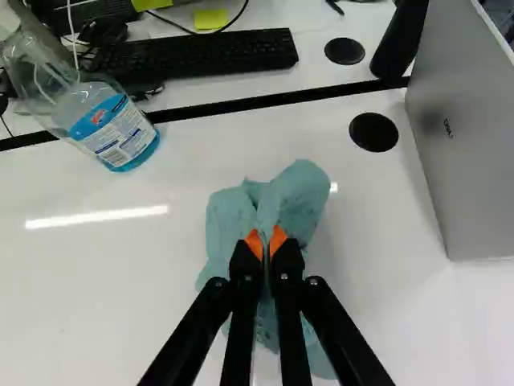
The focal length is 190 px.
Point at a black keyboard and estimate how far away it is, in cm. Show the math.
Location: (258, 50)
Edges: (90, 66), (295, 46)
Size in pixels = √((295 − 90)² + (66 − 46)²) = 206 px
Actual size ≈ 43.2 cm
Depth = focal length × actual size / size in pixels = 190 × 43.2 / 206 = 39.8 cm
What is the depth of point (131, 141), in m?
0.312
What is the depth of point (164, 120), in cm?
39.3
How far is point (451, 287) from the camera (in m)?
0.271
